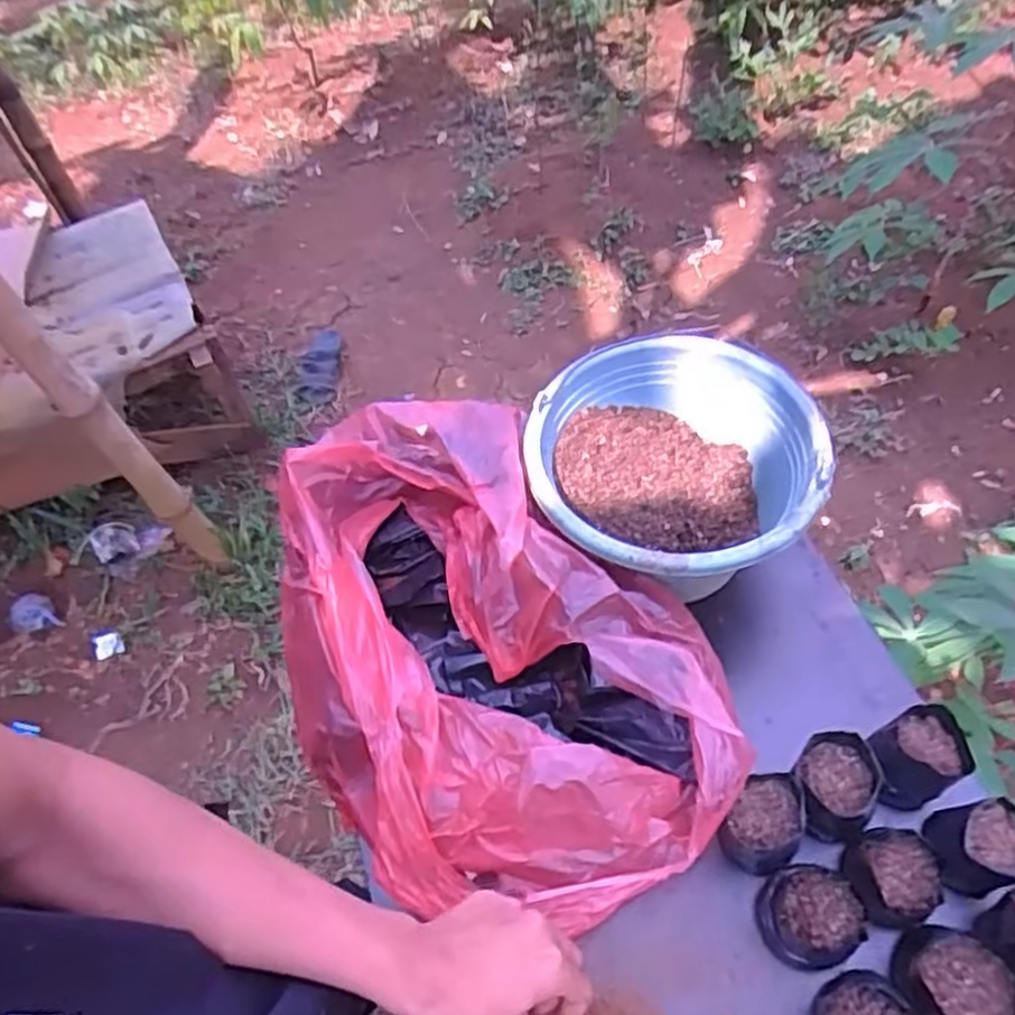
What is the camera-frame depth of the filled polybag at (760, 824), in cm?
61.9
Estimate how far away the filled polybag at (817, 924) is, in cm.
59.0
